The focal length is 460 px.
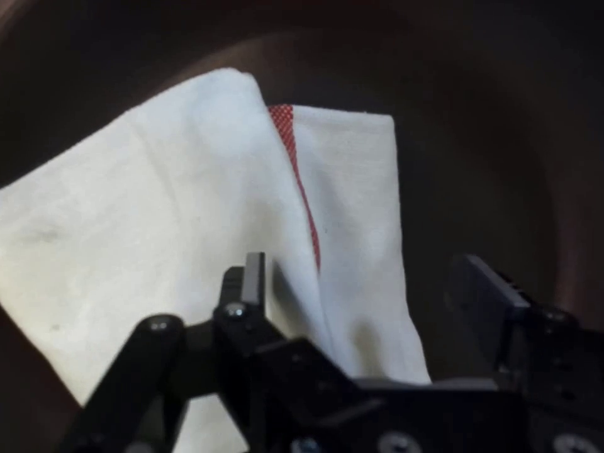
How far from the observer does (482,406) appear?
0.094 metres

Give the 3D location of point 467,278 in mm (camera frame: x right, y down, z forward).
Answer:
(56, 18, 159)

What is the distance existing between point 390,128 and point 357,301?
7.3cm

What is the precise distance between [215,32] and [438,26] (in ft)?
0.298

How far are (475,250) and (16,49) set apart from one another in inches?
7.98

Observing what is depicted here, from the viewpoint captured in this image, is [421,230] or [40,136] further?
[421,230]

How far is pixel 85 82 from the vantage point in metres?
0.174

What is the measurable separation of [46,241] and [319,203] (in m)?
0.103

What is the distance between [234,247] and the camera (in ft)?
0.546

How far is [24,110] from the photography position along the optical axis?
0.164 meters

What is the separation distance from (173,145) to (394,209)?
9.5cm

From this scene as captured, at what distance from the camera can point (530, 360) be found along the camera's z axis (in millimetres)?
102

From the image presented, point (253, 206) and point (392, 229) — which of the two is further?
point (392, 229)

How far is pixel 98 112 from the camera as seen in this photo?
0.185 m

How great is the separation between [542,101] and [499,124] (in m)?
0.018

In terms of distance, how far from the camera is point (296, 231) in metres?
0.156

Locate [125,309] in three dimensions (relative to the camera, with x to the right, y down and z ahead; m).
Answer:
(-0.068, 0.032, 0.175)

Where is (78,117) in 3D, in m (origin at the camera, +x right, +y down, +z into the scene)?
(-0.090, -0.044, 0.182)

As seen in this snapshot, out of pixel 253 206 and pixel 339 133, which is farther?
pixel 339 133

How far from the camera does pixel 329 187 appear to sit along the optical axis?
18.3 cm

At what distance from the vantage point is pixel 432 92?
20.7 cm
